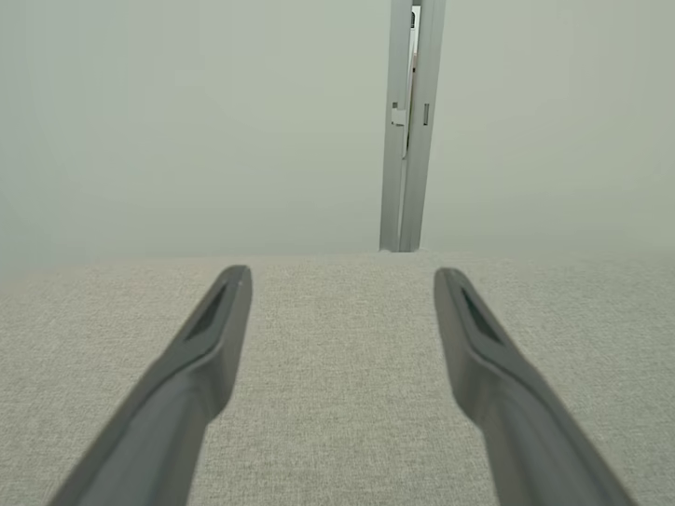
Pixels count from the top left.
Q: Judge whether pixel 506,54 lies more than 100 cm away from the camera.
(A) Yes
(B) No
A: B
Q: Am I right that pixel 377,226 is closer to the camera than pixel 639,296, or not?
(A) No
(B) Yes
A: A
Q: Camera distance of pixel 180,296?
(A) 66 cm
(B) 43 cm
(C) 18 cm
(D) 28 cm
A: B
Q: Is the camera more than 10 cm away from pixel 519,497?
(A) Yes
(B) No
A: B
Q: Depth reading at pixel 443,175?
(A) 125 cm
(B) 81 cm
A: B
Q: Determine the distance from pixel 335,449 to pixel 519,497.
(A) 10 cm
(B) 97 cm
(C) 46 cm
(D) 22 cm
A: D
